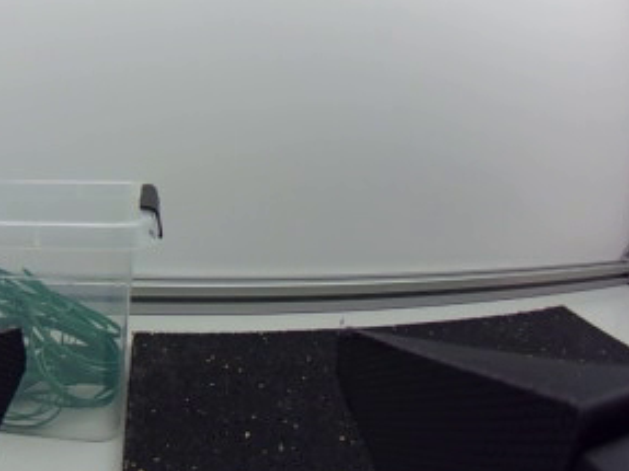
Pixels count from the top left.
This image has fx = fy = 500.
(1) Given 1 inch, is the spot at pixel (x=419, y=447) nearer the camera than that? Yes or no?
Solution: No.
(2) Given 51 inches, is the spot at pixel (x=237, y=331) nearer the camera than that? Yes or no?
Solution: Yes.
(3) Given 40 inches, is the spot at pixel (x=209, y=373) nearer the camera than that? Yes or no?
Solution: Yes.
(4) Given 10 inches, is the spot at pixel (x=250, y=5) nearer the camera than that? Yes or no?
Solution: No.
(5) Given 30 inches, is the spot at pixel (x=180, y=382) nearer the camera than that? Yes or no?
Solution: Yes.
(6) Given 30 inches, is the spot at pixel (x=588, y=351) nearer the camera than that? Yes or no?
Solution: Yes.
